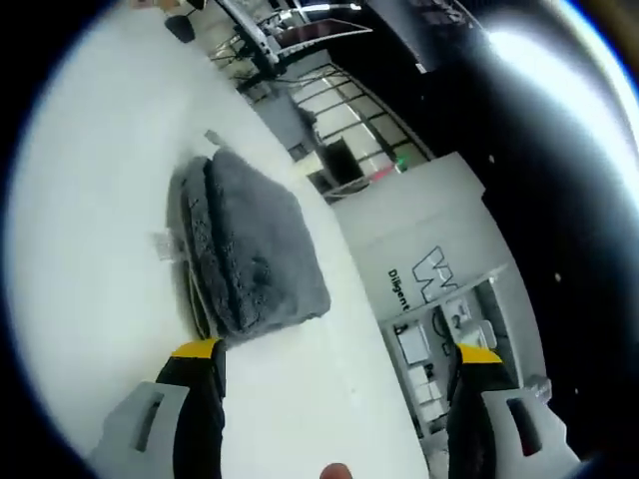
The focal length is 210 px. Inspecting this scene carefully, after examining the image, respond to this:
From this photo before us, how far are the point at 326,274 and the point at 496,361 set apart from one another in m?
0.452

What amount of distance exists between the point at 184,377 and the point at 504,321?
2316 mm

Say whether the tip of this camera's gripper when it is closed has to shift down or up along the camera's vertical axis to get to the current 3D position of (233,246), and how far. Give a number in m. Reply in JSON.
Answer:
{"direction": "up", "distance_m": 0.057}

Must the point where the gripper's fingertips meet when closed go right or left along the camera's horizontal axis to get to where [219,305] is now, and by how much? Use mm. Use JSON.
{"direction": "left", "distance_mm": 85}

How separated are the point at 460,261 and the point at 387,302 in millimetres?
1065

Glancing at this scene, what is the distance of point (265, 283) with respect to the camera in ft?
0.475

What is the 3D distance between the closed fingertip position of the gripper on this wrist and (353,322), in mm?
442

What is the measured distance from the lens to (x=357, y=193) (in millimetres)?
2776

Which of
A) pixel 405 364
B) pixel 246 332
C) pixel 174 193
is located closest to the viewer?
pixel 246 332

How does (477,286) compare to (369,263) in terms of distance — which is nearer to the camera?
(477,286)

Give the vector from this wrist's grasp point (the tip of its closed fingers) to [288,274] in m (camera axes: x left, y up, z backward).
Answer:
(0.048, 0.033, -0.049)

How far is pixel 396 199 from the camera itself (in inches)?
104.38

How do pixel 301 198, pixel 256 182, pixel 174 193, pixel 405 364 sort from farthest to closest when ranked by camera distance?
pixel 405 364 > pixel 301 198 > pixel 256 182 > pixel 174 193

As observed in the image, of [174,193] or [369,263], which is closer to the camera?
[174,193]

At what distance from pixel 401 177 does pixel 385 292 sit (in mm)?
1566

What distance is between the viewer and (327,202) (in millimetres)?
2895

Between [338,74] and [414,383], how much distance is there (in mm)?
6471

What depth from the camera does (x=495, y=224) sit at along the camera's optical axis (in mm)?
2204

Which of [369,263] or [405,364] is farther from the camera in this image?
[369,263]

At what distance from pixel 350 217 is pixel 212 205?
8.884ft

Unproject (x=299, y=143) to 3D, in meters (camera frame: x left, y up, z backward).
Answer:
(0.321, 1.057, -1.904)

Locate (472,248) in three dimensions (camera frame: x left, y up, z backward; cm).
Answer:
(-180.0, 0.3, -226.7)

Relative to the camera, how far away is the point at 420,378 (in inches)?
71.03

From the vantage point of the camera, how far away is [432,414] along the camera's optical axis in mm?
1607

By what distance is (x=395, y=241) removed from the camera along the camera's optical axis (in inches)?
102.55

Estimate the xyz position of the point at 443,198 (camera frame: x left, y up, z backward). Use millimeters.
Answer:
(-1495, 681, -2477)

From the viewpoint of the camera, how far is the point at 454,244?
235.9cm
